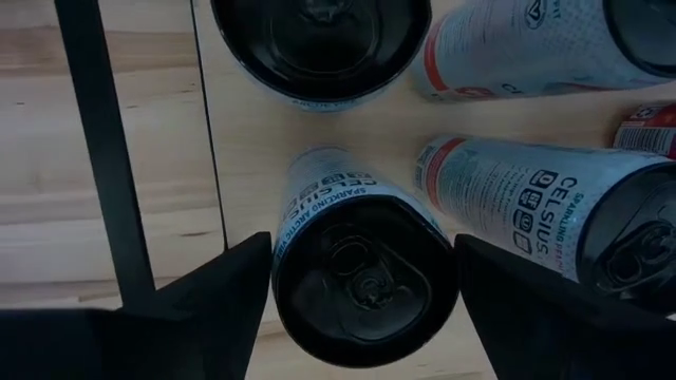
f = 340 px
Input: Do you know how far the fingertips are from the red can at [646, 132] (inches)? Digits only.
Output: 10.2
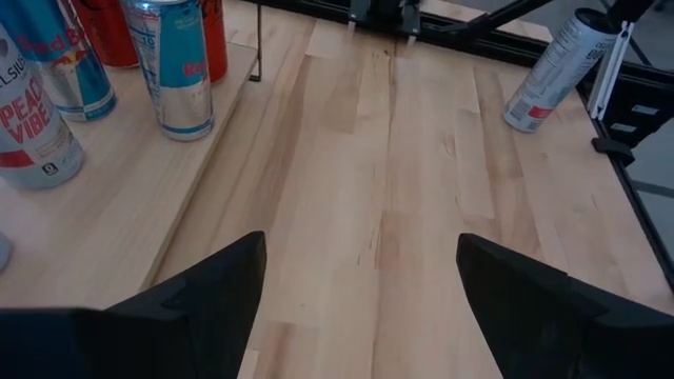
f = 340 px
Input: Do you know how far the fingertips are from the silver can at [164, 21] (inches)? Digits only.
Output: 9.1
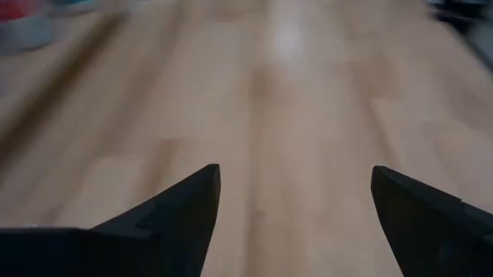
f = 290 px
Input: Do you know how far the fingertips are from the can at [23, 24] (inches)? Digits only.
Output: 11.4
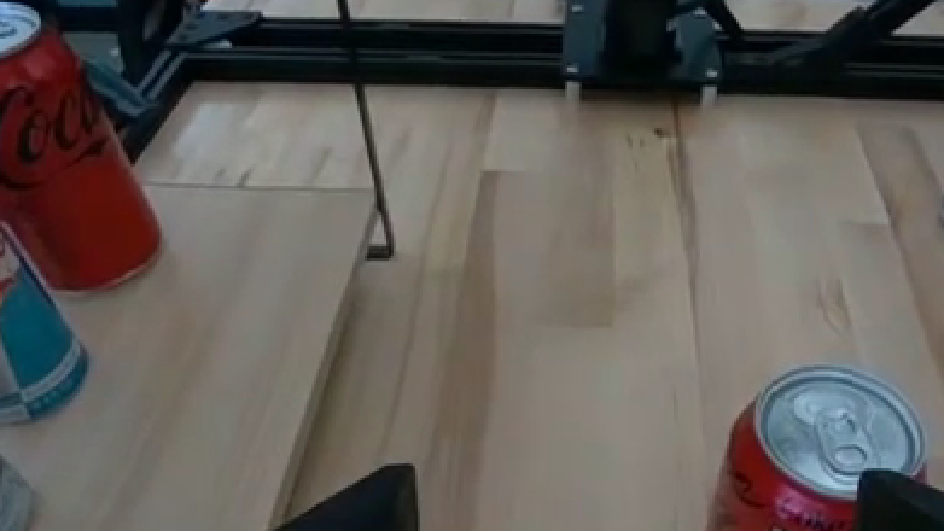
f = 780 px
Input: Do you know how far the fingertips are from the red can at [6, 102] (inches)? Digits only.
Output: 13.9
